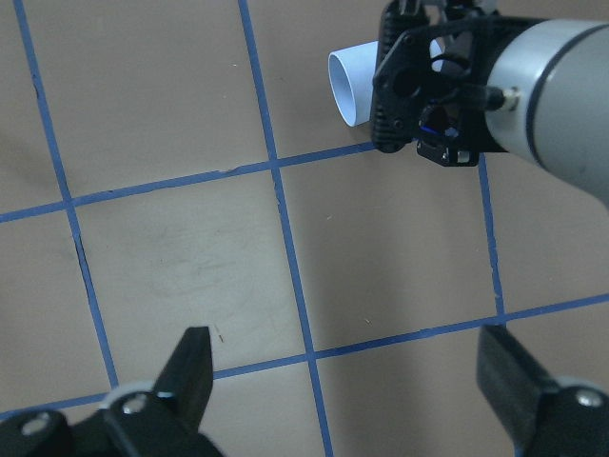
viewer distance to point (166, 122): 49.8 cm
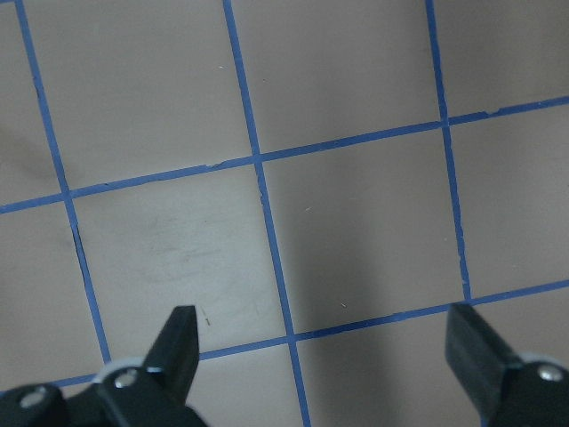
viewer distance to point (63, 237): 51.4 cm
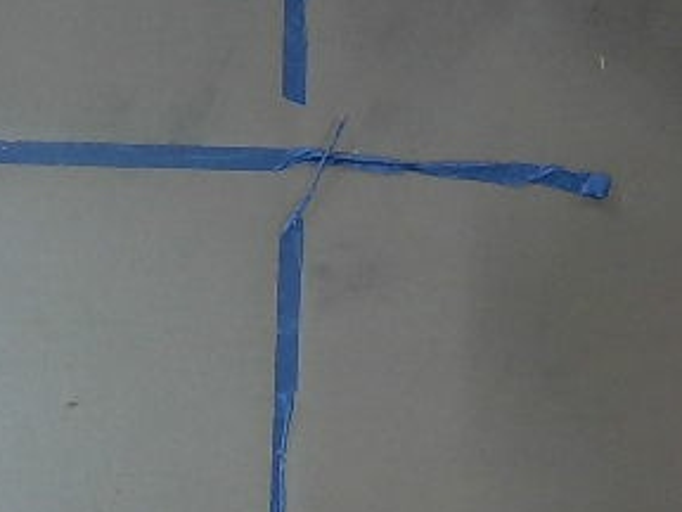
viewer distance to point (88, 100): 46.0 cm
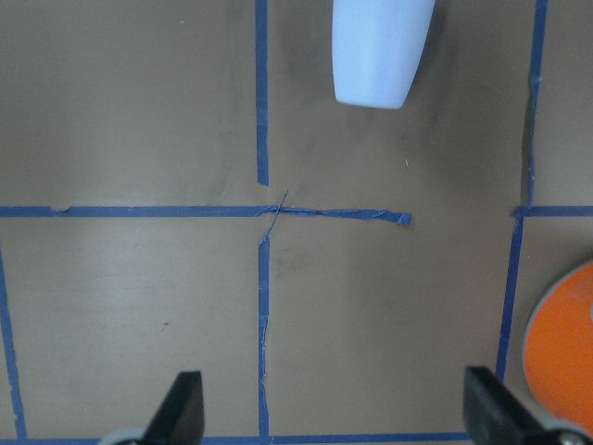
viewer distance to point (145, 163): 37.9 cm
